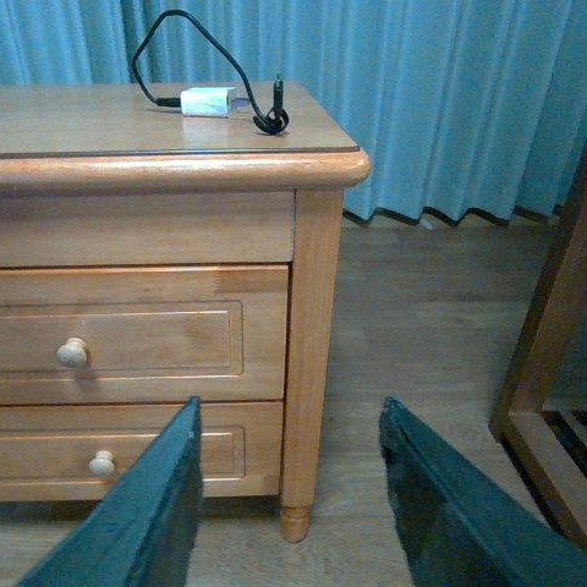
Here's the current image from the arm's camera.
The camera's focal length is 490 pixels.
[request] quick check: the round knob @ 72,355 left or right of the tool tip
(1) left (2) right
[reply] 1
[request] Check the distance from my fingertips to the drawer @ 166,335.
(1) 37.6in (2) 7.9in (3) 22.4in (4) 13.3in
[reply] 4
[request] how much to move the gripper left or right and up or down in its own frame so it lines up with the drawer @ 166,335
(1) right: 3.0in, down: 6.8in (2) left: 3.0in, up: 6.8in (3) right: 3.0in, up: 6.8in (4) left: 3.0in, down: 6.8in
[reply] 4
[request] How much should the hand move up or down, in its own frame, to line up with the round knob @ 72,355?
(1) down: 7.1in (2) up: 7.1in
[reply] 1
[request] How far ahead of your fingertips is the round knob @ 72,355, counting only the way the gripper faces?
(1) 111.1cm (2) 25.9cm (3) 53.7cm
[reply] 2
